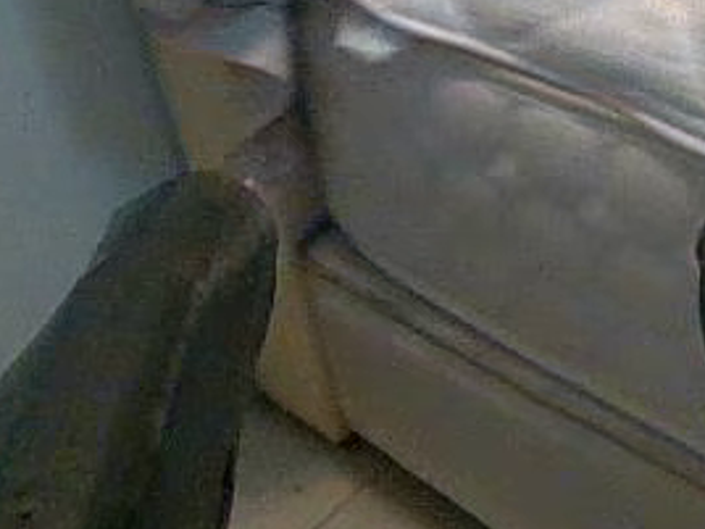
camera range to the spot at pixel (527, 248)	67.4 centimetres
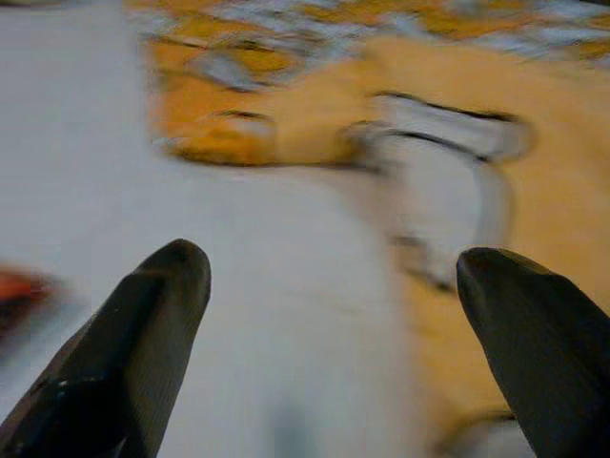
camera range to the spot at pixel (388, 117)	28.9 centimetres
